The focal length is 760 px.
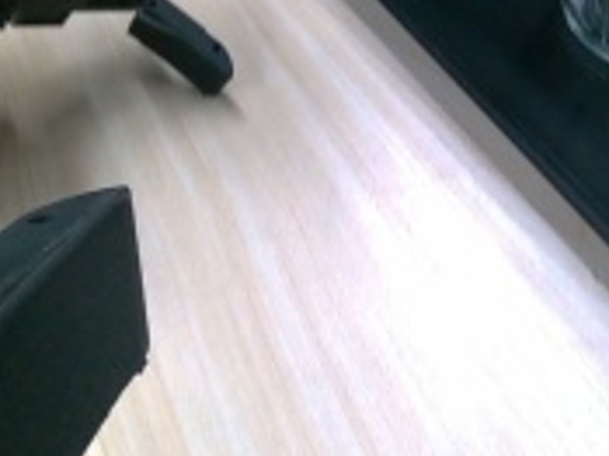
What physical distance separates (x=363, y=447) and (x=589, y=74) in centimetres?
14.2

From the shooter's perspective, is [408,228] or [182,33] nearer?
[408,228]

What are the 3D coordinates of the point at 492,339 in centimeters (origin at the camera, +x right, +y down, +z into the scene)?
(5.4, 3.2, 21.4)

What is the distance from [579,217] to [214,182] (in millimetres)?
126

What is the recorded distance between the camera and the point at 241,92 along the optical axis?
295 mm

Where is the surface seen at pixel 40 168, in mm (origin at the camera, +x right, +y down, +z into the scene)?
(-96, -23, 298)

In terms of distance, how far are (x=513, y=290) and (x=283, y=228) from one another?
0.257ft

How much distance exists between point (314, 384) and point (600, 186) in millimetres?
103

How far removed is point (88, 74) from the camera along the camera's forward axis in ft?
1.06

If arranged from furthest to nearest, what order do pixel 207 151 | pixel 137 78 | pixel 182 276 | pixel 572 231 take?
pixel 137 78
pixel 207 151
pixel 182 276
pixel 572 231

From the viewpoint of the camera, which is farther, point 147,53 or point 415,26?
point 147,53

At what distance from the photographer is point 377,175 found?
0.26 m

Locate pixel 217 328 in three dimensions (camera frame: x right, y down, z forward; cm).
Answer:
(-2.5, 3.0, 24.0)

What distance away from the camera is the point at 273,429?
217 mm

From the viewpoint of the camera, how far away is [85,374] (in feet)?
0.29

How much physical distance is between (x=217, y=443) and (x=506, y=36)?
16.6cm

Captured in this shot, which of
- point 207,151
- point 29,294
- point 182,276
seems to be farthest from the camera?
point 207,151

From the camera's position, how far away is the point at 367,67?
28.8cm

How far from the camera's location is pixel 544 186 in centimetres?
23.7

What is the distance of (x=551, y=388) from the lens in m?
0.20

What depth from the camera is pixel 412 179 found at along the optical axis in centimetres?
25.3

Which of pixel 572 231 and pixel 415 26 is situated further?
pixel 415 26

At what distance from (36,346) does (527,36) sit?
0.744 feet
